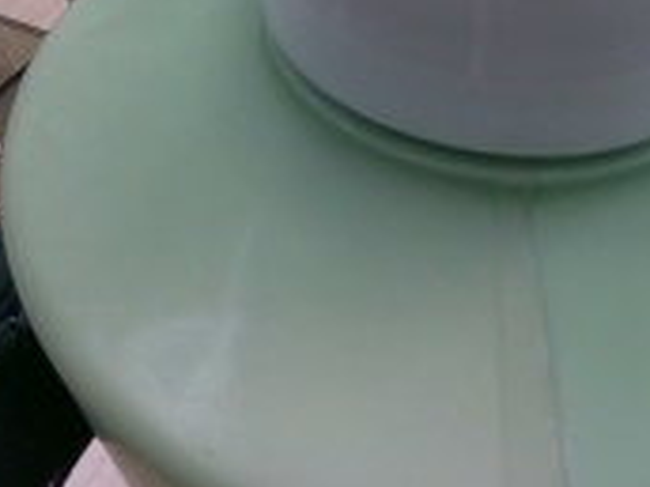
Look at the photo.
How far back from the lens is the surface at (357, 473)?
5.4 cm.
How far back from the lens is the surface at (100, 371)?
6.0 cm.
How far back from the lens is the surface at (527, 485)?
5.3 cm.
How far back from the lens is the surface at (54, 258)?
6.5 cm.
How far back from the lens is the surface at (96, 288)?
6.3 cm.
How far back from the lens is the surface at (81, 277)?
6.3 cm.
